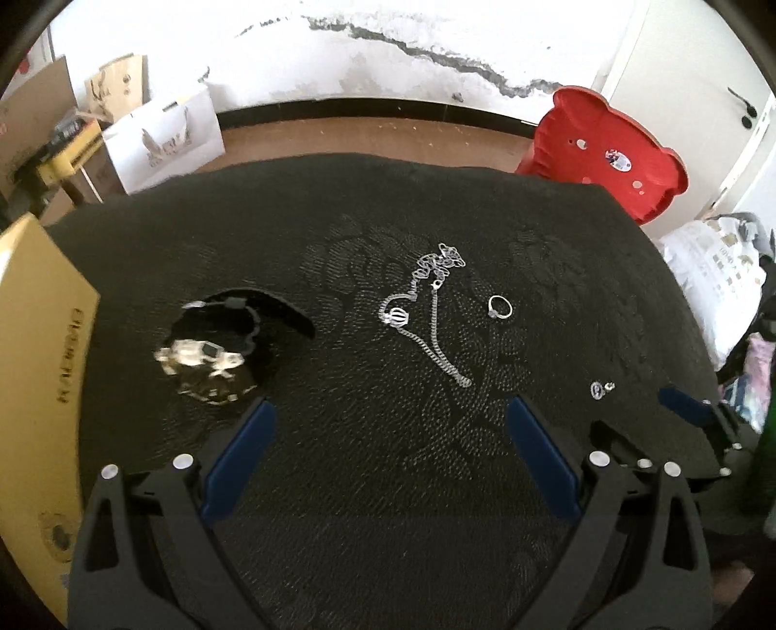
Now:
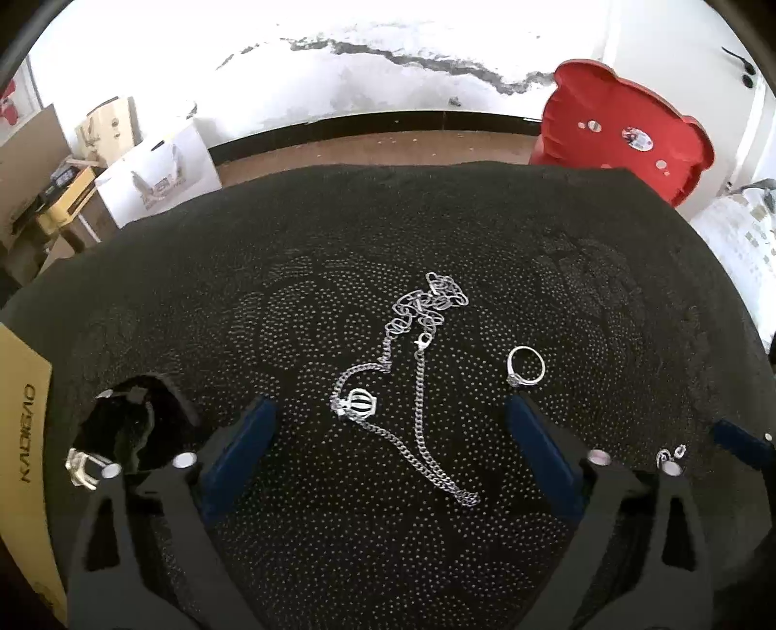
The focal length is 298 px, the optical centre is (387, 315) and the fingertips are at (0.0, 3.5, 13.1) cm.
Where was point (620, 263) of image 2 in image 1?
[573, 255]
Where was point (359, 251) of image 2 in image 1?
[393, 224]
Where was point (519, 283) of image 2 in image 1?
[498, 258]
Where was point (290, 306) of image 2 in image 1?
[348, 253]
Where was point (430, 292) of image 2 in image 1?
[441, 255]
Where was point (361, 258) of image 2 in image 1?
[395, 228]
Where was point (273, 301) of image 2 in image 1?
[334, 249]
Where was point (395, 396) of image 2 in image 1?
[419, 315]
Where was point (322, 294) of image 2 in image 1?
[370, 248]
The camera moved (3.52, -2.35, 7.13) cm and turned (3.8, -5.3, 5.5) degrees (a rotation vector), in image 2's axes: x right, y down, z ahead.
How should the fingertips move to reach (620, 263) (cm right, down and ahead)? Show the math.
In image 1: (573, 255)
Lens distortion: too large to triangulate
Depth by eye ~ 15.9 cm
Right of the camera ~ 16.3 cm
Down from the camera ~ -3.6 cm
From the fingertips = (right, down, depth) - fingertips = (16.3, -3.6, 15.9) - (0.0, 3.5, 13.1) = (16.3, -7.1, 2.8) cm
If I closed now, would that point be between the fingertips? no
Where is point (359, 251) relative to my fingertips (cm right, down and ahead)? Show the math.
In image 1: (393, 224)
Lens distortion: small
Without the rotation = (393, 224) rotated by (-3.8, 5.3, -5.5) degrees = (413, 243)
Parallax in x = 413 - 359 = 54 px
Pixels from centre = 413 - 387 = 26 px
Depth = (focal length * move right - pixels from centre * move ahead) / parallax = (298 * 3.52 - 26 * 7.13) / 54 = (1048.96 - 185.38) / 54 = 863.58 / 54 = 16.0 cm
Right of the camera = (x - centre x) * depth / focal length = (359 - 387) * 16.0 / 298 = -1.5 cm
Down from the camera = (y - centre y) * depth / focal length = (251 - 315) * 16.0 / 298 = -3.4 cm
From the fingertips = (right, down, depth) - fingertips = (-1.5, -3.4, 16.0) - (0.0, 3.5, 13.1) = (-1.5, -6.9, 2.9) cm
If I closed now, would that point be between the fingertips? no
